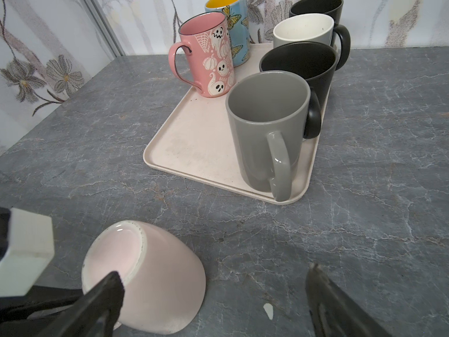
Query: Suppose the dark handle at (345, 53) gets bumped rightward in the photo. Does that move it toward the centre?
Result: no
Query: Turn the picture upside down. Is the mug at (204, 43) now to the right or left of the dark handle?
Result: right
